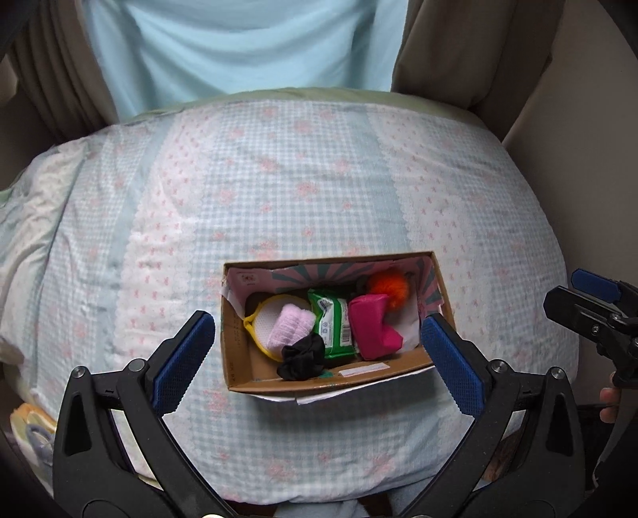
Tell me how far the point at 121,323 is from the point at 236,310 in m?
0.274

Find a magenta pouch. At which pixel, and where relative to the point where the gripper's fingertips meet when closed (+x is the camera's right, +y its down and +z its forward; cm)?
(375,330), offset (8.0, 8.3, 19.4)

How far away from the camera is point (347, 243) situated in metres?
0.460

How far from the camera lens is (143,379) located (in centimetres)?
6.2

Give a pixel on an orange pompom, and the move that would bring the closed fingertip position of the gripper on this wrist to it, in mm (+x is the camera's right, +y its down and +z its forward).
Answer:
(388, 283), offset (108, 21, 229)

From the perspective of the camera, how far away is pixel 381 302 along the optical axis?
332 mm

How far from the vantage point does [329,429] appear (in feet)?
1.003

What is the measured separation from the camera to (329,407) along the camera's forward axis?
12.76 inches

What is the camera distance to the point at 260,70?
30.12 inches

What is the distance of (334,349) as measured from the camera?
339 millimetres

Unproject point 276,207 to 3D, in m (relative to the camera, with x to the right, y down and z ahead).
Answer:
(-0.084, -0.081, 0.487)

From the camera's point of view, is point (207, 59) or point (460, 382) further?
point (207, 59)

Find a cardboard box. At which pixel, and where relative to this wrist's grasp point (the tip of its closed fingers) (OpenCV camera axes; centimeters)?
(235,346), offset (-11.4, 10.4, 17.5)

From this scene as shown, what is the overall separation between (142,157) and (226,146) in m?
0.276

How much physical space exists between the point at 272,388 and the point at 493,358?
41.9cm

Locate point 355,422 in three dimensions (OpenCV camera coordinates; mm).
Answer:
(58, 279, 312)

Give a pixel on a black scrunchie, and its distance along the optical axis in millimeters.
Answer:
(302,356), 295 millimeters

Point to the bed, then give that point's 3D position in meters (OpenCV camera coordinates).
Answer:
[319, 179], at (0.003, -0.147, 0.522)

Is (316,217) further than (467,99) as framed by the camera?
No

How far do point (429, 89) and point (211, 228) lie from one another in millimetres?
860

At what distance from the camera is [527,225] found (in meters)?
0.509

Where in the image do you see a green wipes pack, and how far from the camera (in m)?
(333,324), 0.347 m
